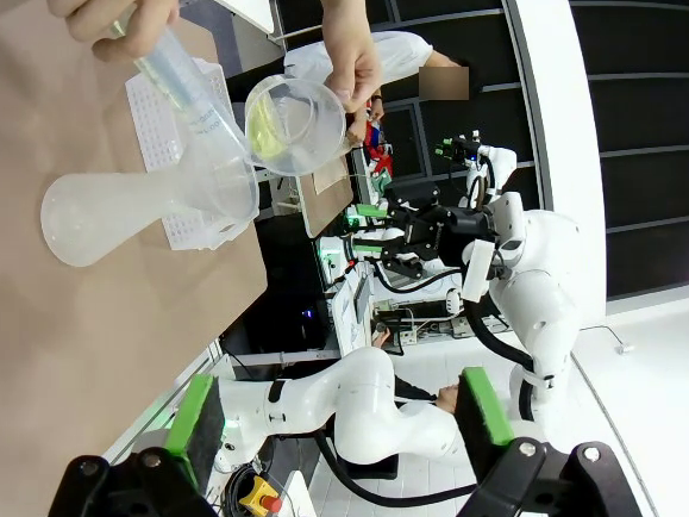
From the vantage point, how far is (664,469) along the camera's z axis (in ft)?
7.116

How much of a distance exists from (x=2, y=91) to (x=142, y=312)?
332mm

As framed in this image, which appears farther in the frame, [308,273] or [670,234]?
[670,234]

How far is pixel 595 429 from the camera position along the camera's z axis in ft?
9.364

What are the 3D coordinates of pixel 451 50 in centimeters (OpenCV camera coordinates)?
(121.7, -235.6, 440.0)

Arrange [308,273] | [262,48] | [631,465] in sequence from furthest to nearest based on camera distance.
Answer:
[262,48] > [631,465] > [308,273]

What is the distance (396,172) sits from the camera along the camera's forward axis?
15.829 feet

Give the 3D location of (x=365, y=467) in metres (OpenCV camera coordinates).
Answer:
(0.136, 1.309, 2.485)

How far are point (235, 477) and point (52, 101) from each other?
82.5 cm

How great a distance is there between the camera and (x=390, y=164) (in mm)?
4684

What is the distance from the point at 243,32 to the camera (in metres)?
3.399

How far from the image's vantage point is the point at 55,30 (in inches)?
15.37

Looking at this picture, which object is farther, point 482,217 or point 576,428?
point 576,428

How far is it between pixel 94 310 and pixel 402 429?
0.527 meters

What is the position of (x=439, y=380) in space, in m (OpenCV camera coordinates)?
(0.958, 1.223, 4.138)

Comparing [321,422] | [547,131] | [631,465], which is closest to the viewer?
[321,422]

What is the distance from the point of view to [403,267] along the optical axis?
586mm

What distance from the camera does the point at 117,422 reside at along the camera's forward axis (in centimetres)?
43.3

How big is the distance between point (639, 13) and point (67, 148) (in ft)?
18.484

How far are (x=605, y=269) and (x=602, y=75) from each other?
225.6 cm

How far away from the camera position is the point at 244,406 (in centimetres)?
80.4

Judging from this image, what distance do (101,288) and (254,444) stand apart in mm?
523
